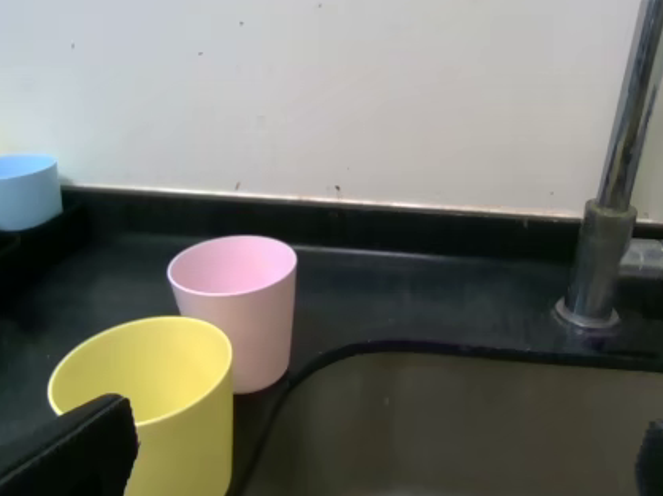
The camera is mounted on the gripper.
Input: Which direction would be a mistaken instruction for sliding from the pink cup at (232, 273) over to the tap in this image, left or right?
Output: left
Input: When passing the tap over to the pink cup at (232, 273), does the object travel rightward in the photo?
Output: no
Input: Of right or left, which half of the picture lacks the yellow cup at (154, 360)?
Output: right
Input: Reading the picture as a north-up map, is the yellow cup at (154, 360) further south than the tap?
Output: yes
